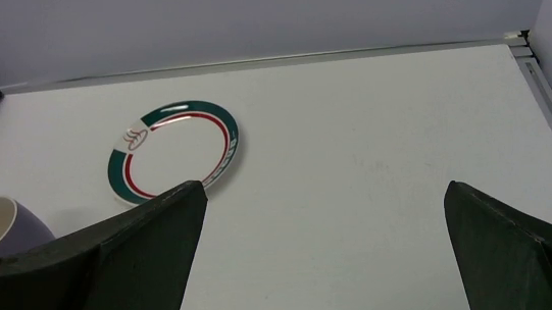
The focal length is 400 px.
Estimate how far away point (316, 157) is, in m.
0.567
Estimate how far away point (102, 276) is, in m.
0.083
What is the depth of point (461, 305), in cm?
41.4
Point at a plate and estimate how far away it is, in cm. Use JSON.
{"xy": [186, 140], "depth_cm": 62.3}
